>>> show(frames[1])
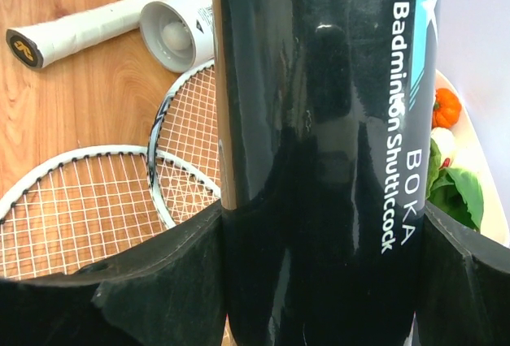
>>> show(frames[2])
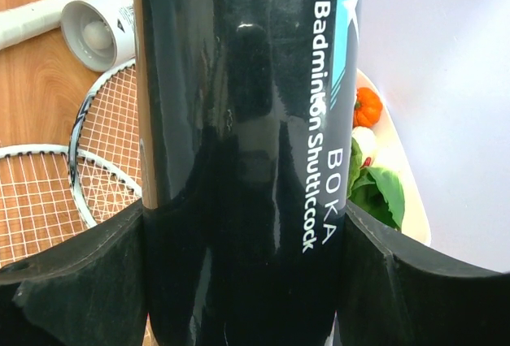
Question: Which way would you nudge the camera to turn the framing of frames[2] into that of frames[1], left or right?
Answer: left

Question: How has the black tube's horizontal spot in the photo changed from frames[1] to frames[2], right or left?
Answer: left

